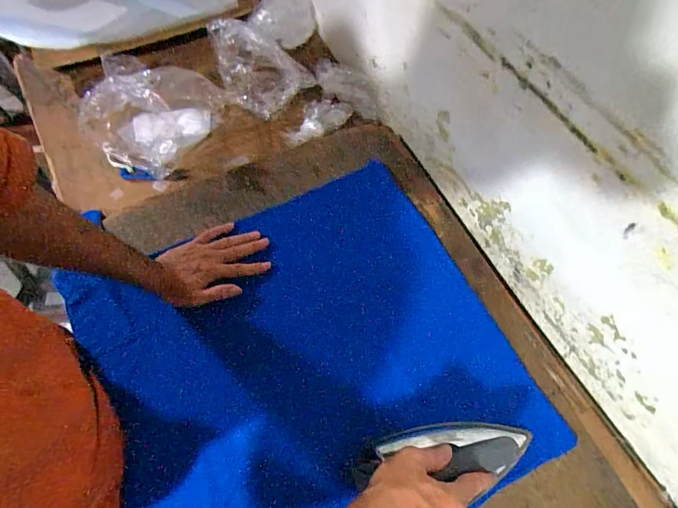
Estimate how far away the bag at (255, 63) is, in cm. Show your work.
Opposite edges: (208, 29), (291, 100)
Physical size ~ 21.0 cm
Size in pixels = sqrt((291 - 208)**2 + (100 - 29)**2) = 109 px
Focal length ~ 390 px
Depth = focal length * physical size / size in pixels = 390 * 21.0 / 109 = 75.1 cm
